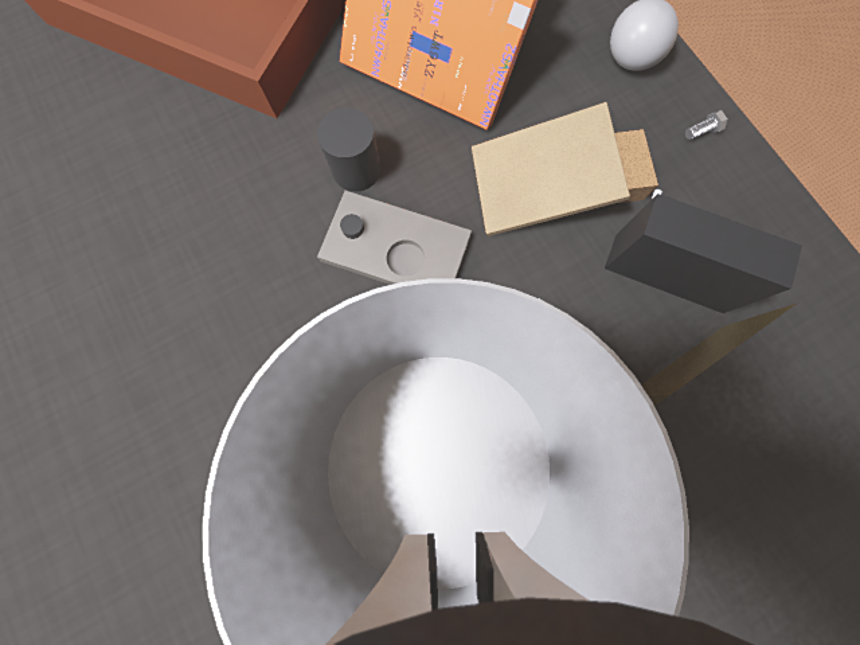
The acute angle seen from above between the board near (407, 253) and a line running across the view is 19 degrees.
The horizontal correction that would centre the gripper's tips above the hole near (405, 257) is 0.134 m.
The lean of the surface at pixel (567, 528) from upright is 7 degrees.
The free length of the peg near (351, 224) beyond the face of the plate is 0.007 m.
